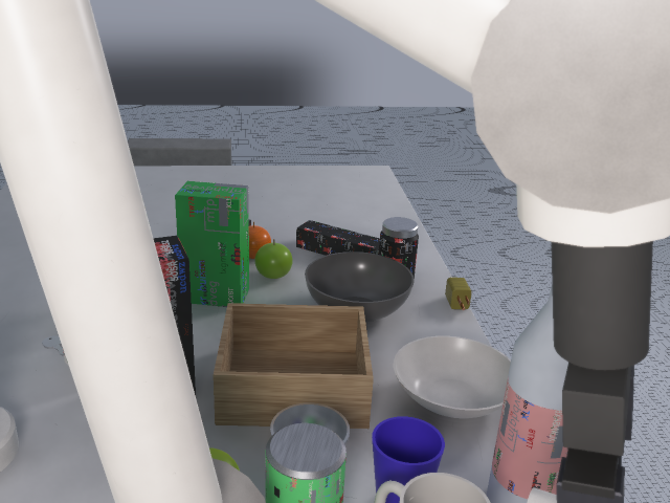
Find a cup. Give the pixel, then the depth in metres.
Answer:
[404, 447], 0.740 metres

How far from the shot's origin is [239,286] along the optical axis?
1.060 meters

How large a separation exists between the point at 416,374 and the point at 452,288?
0.215m

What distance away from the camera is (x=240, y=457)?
0.785m

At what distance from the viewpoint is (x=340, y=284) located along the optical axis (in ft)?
3.707

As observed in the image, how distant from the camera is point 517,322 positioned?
8.584 feet

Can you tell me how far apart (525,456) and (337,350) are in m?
0.350

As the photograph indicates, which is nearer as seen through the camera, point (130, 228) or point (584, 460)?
point (584, 460)

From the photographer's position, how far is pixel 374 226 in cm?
138.2

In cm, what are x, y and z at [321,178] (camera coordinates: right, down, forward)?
(-3.0, -16.7, 161.7)

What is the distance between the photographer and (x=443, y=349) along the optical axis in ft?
3.124

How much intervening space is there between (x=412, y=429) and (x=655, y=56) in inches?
21.21

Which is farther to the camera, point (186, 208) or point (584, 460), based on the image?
point (186, 208)

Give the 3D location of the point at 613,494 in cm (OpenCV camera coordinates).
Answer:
(12.8, 11.1, 33.1)

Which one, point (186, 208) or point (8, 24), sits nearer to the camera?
point (8, 24)

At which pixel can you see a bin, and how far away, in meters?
[292, 351], 0.974 meters

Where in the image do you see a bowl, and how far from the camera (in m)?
(453, 375), 0.939 m

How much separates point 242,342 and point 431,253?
1.497ft

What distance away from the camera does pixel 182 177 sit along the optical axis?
5.201 ft

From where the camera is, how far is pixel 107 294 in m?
0.428
